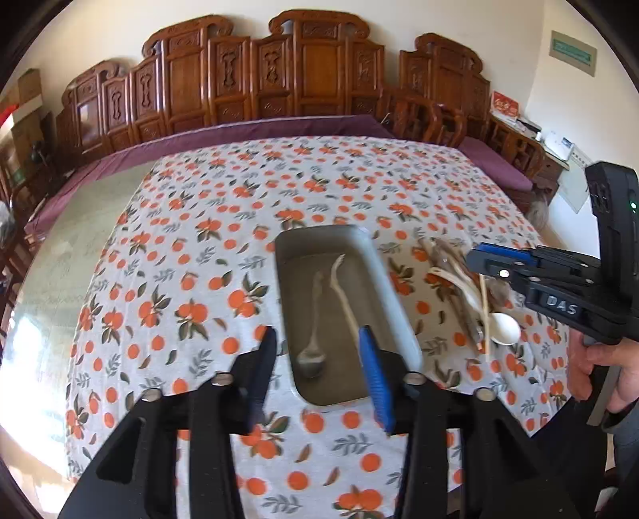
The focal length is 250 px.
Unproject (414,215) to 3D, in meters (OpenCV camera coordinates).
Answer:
(0.178, -0.105, 0.427)

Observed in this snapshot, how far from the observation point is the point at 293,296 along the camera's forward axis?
30.6cm

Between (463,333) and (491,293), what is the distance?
0.10 meters

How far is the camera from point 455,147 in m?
0.79

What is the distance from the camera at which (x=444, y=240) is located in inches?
15.40

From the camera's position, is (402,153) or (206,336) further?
(402,153)

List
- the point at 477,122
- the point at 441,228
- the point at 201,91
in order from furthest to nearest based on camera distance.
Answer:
the point at 477,122, the point at 201,91, the point at 441,228

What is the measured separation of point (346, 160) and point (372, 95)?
2.930 ft

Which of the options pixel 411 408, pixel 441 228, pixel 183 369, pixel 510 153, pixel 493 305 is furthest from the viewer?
pixel 510 153

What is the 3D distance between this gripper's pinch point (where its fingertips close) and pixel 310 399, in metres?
0.14

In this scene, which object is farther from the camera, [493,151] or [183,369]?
[493,151]

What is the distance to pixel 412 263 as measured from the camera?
353 millimetres

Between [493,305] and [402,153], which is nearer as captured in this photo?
[493,305]

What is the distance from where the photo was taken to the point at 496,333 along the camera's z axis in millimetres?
274

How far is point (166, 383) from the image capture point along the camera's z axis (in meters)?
0.22

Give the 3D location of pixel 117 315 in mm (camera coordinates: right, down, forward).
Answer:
(-296, 65, 265)

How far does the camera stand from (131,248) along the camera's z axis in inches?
13.60

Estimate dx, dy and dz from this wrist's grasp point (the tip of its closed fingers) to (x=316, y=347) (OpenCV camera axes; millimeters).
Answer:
(-2, 50, 136)

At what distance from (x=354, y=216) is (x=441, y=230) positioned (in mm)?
164

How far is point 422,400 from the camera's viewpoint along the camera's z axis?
0.07m

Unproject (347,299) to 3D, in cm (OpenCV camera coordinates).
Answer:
(3.5, 3.5, 30.7)

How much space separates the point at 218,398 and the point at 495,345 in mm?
353

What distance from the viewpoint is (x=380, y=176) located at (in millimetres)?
509

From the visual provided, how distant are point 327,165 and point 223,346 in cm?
44.0

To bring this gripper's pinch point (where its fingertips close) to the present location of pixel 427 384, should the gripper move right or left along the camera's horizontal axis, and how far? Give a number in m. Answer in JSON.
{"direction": "right", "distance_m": 0.039}

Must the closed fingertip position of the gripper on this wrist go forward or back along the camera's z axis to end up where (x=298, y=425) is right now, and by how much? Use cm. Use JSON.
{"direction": "forward", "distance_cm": 8.2}

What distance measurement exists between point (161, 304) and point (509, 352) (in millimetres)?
496
